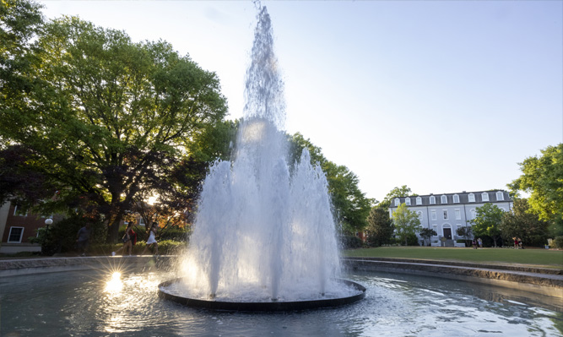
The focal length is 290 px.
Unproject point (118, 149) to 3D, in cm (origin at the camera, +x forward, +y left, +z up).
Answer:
(1827, 1034, 123)

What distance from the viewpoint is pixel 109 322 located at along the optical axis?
4.93m

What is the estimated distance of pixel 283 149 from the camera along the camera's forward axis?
1600cm

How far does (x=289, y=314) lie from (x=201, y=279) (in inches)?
142

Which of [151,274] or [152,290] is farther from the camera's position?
[151,274]

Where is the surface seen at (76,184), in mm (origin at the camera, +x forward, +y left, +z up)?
(19125, 13627, -1065)

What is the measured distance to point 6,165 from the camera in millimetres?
13039

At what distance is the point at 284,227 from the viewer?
25.0 ft

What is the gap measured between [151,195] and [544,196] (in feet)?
117

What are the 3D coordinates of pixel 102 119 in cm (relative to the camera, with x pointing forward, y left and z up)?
(1975, 1228, 336)

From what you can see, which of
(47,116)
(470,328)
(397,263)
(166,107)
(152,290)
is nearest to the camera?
(470,328)

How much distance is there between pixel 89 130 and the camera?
1708 centimetres

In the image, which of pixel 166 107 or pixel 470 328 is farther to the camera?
pixel 166 107

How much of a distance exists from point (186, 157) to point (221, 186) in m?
14.4

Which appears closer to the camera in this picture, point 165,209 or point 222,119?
point 165,209

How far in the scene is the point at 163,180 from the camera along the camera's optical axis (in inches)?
745

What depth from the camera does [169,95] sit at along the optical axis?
20312 mm

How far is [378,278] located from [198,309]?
27.1 ft

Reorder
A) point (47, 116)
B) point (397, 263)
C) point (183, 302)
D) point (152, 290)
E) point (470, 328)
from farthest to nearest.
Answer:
point (47, 116) > point (397, 263) > point (152, 290) > point (183, 302) > point (470, 328)

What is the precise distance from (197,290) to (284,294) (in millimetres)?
2370

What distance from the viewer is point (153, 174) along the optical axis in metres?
18.8

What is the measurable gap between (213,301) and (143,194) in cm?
1575

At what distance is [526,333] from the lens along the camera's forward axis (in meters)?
4.62
